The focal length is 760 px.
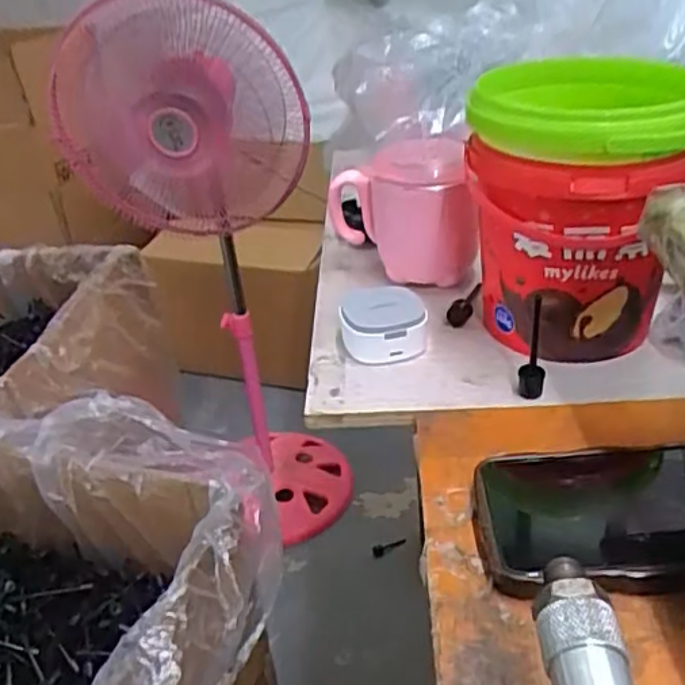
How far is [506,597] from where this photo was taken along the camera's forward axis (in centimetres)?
31.4

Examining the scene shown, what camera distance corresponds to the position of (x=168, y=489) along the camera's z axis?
2.651 feet

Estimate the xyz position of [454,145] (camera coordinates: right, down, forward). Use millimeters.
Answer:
(80, -141, 541)

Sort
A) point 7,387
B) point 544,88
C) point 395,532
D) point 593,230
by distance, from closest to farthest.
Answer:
1. point 593,230
2. point 544,88
3. point 7,387
4. point 395,532

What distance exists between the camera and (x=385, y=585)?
1223 millimetres

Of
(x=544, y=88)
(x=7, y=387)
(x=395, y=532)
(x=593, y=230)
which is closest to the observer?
(x=593, y=230)

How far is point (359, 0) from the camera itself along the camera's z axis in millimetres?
1307

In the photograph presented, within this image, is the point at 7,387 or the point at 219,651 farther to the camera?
the point at 7,387

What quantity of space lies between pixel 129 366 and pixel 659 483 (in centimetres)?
92.6

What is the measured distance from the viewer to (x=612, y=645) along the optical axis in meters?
0.211

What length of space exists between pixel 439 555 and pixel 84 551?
26.09 inches

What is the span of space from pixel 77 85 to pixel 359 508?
33.19 inches

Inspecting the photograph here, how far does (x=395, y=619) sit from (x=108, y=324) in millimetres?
658

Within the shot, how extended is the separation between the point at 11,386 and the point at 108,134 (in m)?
0.379

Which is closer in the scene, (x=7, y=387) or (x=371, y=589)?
(x=7, y=387)

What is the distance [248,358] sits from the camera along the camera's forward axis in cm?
128.8

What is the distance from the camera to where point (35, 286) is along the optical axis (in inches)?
55.15

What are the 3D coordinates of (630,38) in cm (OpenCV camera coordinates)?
(22.5, -23.8, 59.1)

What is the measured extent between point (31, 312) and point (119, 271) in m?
0.273

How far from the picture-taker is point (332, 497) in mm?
1365

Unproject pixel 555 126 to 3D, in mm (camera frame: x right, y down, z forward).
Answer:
(109, -110, 386)

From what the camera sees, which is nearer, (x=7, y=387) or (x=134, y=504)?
(x=134, y=504)

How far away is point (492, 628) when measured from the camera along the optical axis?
30.3 cm
